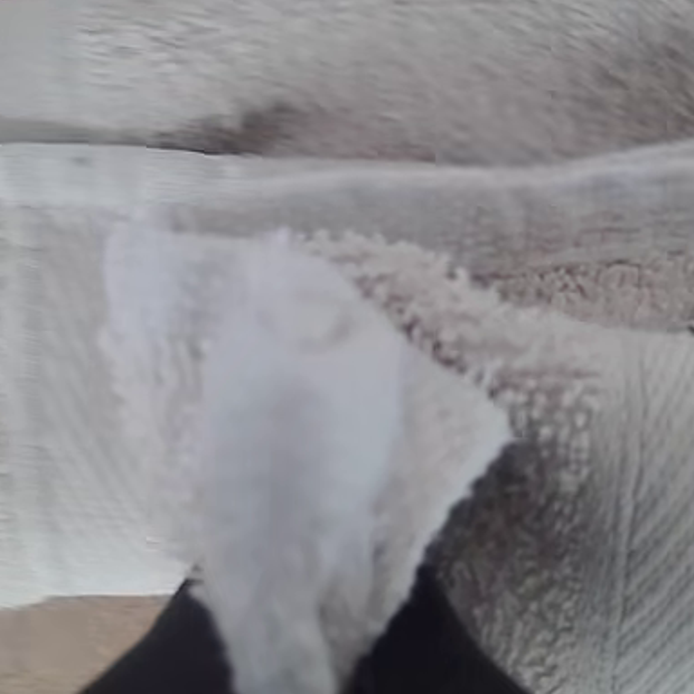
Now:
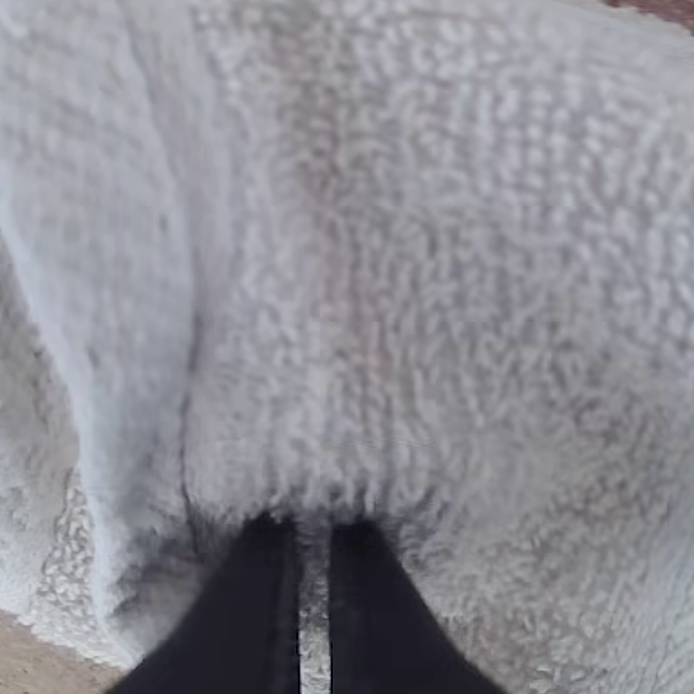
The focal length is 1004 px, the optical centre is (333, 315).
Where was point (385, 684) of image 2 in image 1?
on the gripper
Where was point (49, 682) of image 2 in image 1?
out of view
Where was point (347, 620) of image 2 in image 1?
on the gripper
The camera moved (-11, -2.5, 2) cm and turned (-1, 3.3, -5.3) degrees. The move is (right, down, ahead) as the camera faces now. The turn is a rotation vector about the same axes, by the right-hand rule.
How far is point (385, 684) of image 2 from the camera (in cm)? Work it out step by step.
In image 1: it moves with the camera, so can't triangulate
Estimated depth ~ 5.8 cm
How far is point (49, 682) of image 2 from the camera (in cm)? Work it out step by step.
In image 1: out of view, so can't triangulate
Estimated depth ~ 15.6 cm
